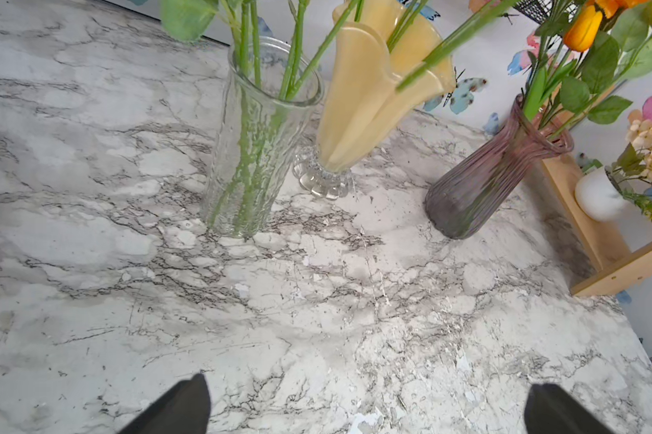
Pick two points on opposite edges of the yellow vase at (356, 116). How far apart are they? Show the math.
Actual size ≈ 24.6 cm
Edge pixels: (306, 188), (425, 19)
Size in the image = √((425 - 306)² + (188 - 19)²) = 207 px
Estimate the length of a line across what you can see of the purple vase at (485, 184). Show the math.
Actual size ≈ 19.5 cm
Edge pixels: (440, 231), (538, 130)
Size in the image = √((538 - 440)² + (231 - 130)²) = 141 px
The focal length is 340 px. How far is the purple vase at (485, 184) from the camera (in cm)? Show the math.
Depth = focal length · actual size / size in the image = 340 · 19.5 / 141 = 47.0 cm
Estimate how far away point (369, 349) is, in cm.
39.2
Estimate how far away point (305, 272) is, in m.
0.41
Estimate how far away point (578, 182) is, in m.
0.73
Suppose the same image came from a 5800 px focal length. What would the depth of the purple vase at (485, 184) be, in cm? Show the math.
Depth = focal length · actual size / size in the image = 5800 · 19.5 / 141 = 802.1 cm
